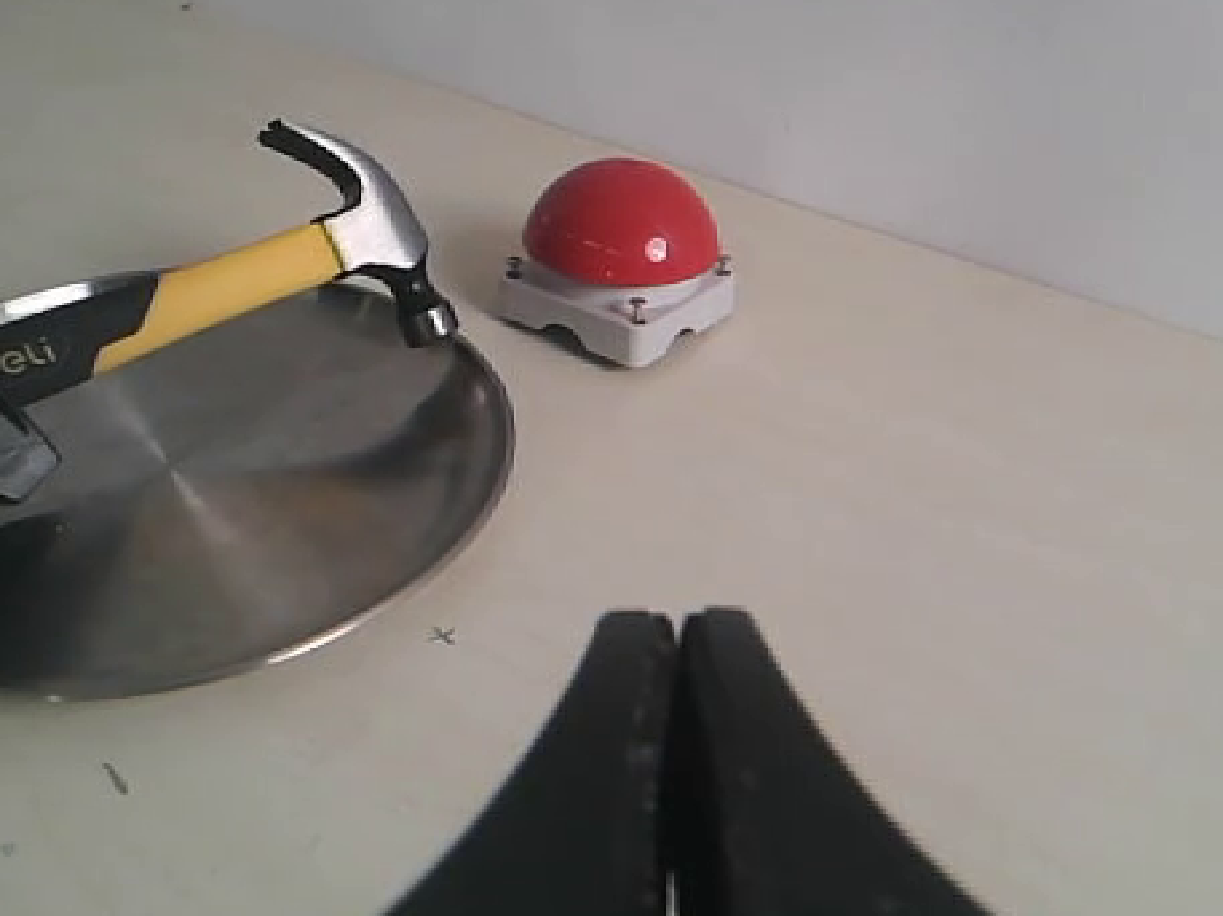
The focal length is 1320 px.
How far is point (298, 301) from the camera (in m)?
0.602
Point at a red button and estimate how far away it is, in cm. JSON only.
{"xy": [624, 223], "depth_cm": 58.3}
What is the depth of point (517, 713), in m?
0.421
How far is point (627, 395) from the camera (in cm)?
58.3
